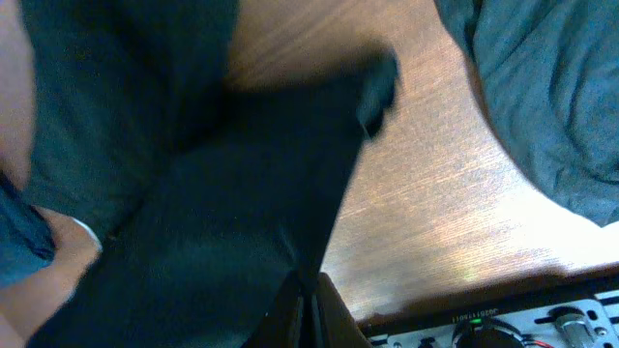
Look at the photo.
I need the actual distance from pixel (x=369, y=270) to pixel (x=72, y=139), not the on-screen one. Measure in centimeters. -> roughly 45.6 cm
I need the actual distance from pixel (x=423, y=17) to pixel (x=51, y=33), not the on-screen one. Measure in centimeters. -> roughly 44.7 cm
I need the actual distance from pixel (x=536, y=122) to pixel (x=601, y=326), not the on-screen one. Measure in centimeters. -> roughly 18.2 cm
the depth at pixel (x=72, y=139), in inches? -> roughly 17.9 in
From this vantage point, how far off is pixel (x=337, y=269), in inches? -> roughly 14.9 in
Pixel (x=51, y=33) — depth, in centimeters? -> roughly 39.7 cm
